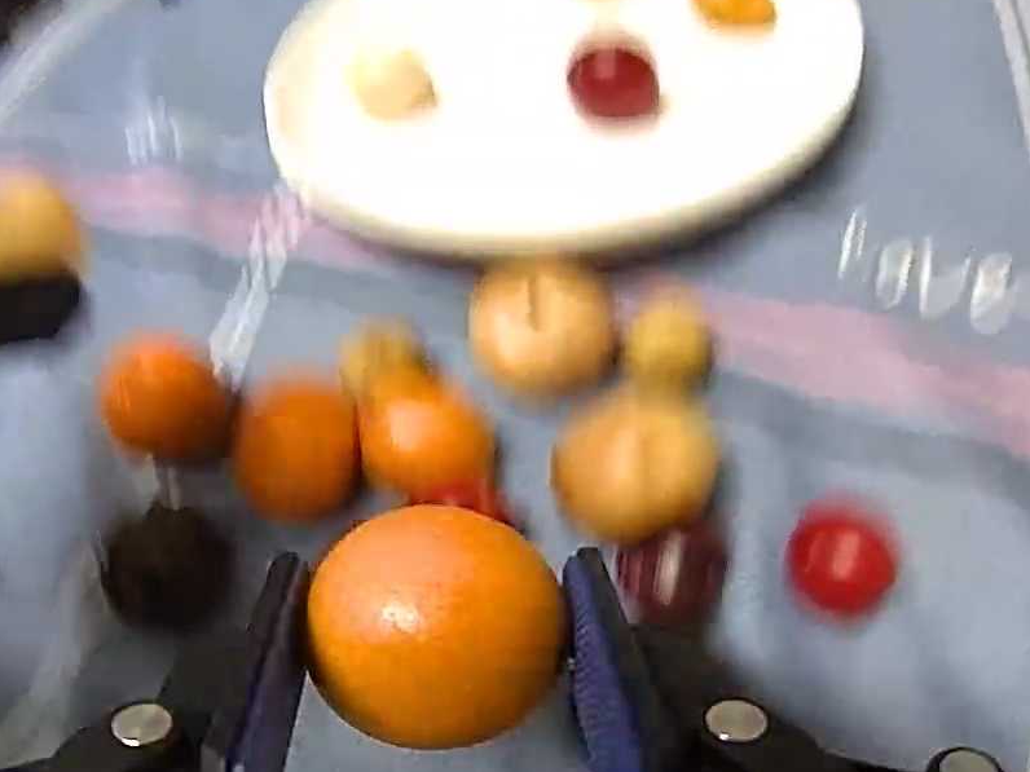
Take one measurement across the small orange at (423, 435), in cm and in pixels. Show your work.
Physical size ≈ 3.8 cm
Endpoints: (362, 445), (490, 425)
Apparent size = √((490 - 362)² + (445 - 425)²) = 130 px
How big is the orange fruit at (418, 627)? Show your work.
Physical size ≈ 3.6 cm
Endpoints: (308, 627), (563, 627)
Apparent size = 563 - 308 = 255 px
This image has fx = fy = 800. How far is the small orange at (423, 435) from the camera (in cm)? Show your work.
Distance = focal length × physical size / apparent size = 800 × 3.8 / 130 = 23.4 cm
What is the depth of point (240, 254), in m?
0.325
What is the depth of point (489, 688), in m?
0.102
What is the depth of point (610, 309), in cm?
24.0
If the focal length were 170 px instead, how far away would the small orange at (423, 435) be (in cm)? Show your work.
Distance = focal length × physical size / apparent size = 170 × 3.8 / 130 = 5.0 cm
